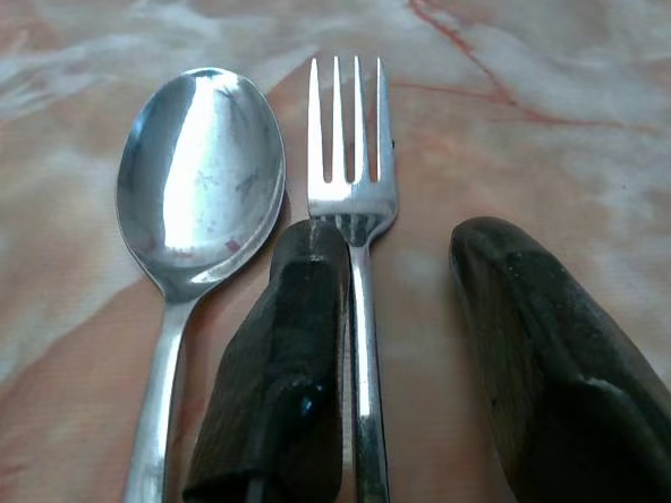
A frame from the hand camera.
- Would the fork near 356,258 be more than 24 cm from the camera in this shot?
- No.
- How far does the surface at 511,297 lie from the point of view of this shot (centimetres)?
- Looks like 7.2 cm.
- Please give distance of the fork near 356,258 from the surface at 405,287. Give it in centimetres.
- Approximately 1.3 cm.
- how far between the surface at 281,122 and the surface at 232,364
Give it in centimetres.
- Just about 8.2 cm.
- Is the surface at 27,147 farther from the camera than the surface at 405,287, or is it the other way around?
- The surface at 27,147 lies farther out.
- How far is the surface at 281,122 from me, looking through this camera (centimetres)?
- Roughly 13.1 cm from the viewpoint.
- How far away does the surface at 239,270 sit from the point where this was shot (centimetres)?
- About 10.2 cm.
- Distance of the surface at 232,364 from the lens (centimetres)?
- 7.0 cm or so.
